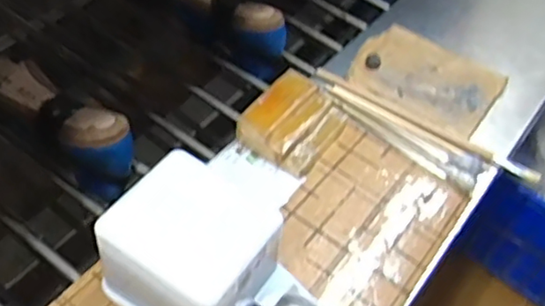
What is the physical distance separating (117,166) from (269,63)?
0.808ft

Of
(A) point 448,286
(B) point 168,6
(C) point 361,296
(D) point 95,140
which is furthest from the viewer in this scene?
(A) point 448,286

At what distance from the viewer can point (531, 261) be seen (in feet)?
4.508

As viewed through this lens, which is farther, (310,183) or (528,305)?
(528,305)

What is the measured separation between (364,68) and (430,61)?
97mm

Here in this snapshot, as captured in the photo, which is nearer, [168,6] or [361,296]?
[361,296]

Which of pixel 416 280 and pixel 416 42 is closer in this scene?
pixel 416 280

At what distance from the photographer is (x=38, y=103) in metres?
0.639

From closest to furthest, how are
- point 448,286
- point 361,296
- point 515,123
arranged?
point 361,296, point 515,123, point 448,286

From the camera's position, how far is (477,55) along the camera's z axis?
78.1 cm

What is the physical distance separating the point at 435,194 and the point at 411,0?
0.354 meters

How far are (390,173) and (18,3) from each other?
79.9 cm

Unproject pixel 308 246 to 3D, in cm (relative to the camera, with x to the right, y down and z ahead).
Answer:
(3.4, 8.7, 57.5)

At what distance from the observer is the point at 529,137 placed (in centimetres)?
131.2

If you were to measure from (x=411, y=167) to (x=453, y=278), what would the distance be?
0.871 m

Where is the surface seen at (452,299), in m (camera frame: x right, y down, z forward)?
(0.416, 0.337, 1.410)

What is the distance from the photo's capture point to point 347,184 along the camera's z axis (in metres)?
0.620

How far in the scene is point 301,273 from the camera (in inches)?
21.97

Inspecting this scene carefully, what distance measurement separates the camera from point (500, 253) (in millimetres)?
1404

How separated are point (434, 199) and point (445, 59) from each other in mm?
229

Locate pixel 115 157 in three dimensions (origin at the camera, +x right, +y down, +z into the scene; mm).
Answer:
(-159, 4, 630)

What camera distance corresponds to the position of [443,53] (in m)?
0.776

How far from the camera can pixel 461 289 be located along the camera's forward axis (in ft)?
4.675
